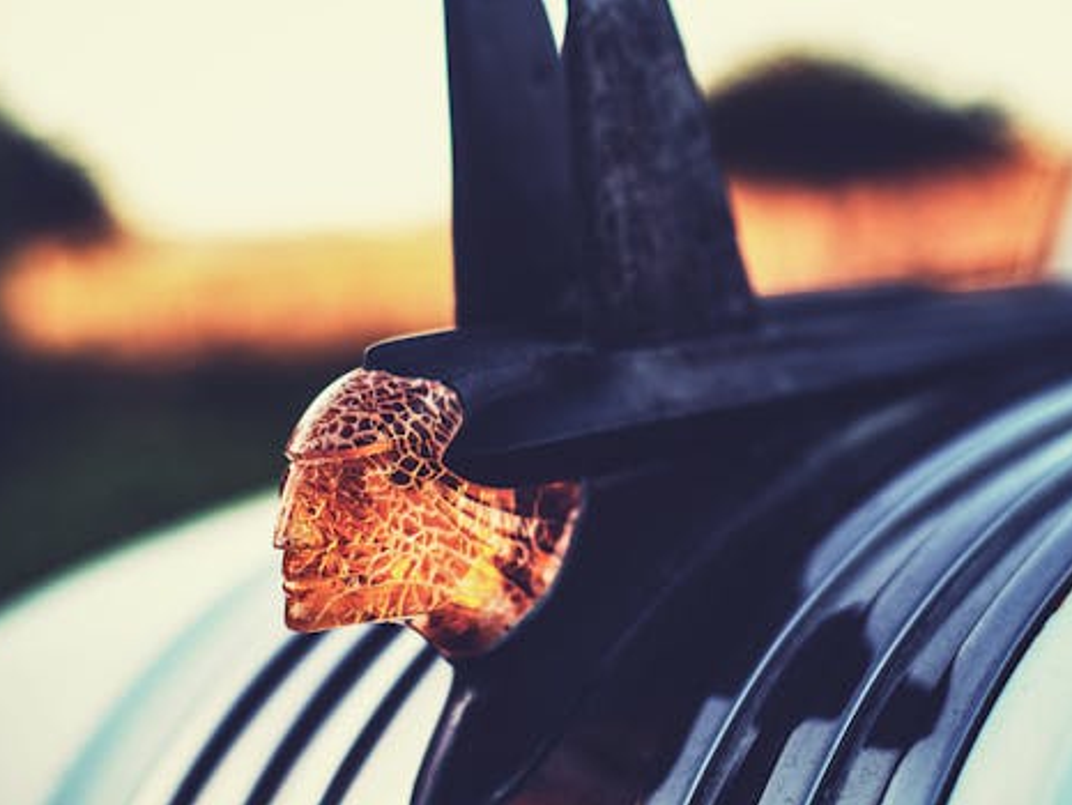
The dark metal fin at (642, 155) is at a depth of 29 cm.
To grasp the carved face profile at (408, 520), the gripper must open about 6 cm.
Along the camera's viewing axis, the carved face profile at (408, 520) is 23 cm out.
